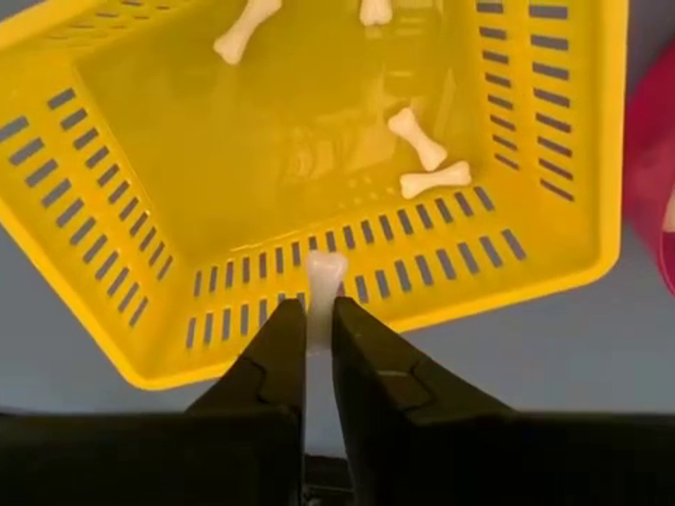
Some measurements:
Figure out the distance from the fingertips to the yellow tray near 288,155. Reply in plain English.
Answer:
Distance from the claw tips to the yellow tray near 288,155 is estimated at 7.8 cm.
